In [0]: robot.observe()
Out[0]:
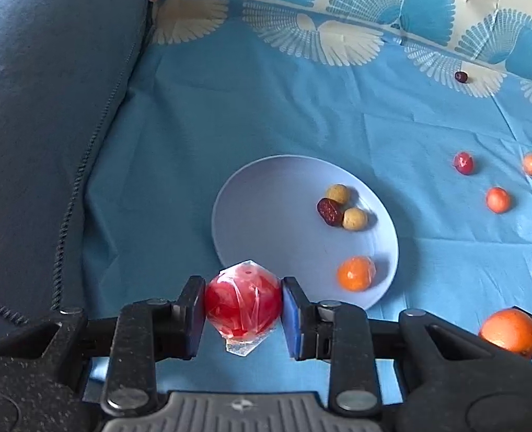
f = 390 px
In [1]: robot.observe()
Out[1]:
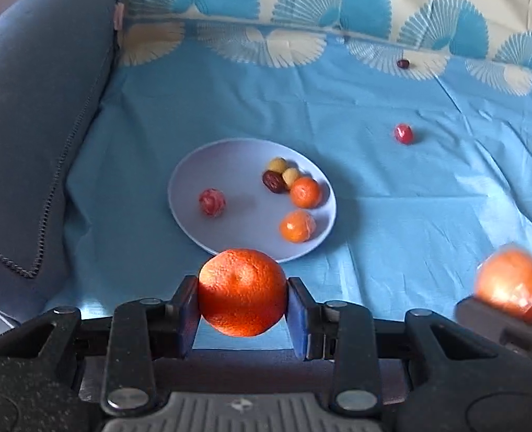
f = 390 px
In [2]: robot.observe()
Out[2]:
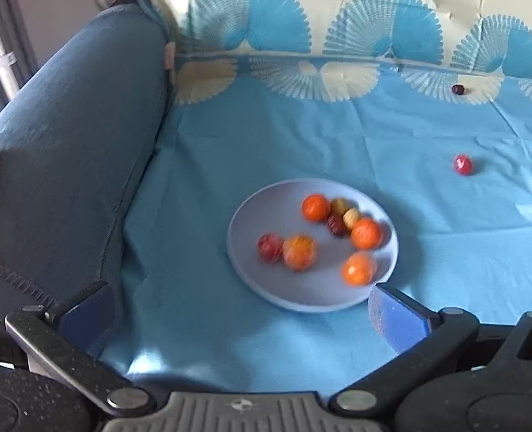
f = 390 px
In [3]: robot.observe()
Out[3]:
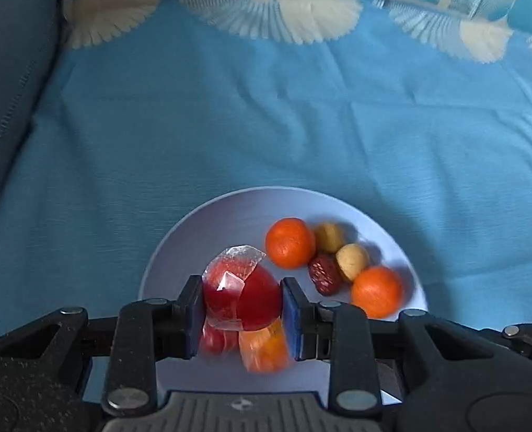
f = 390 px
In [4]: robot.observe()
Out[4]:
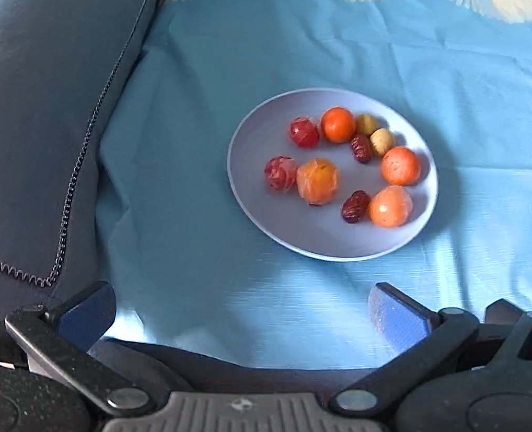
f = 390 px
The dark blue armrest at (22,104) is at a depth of 255 mm.
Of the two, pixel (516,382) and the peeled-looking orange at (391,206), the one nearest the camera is pixel (516,382).
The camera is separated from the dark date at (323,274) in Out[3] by 271 mm.
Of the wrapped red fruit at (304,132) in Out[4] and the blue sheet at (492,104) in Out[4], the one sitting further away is the blue sheet.
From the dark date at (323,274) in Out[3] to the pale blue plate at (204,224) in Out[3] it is 91 mm.
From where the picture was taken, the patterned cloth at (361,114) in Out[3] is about 395 mm away.
